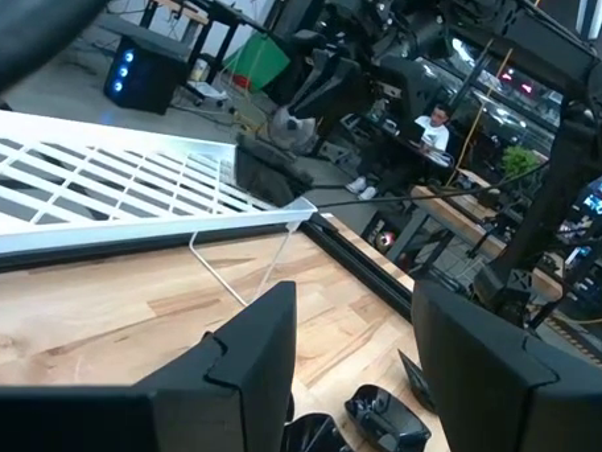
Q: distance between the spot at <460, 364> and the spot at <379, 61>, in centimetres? 41.7
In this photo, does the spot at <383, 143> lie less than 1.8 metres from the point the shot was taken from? No.
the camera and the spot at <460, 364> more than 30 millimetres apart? Yes.
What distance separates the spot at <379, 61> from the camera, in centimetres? 44.2
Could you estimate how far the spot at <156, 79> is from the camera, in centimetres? 351.0
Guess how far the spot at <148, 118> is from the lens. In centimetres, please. 346.7
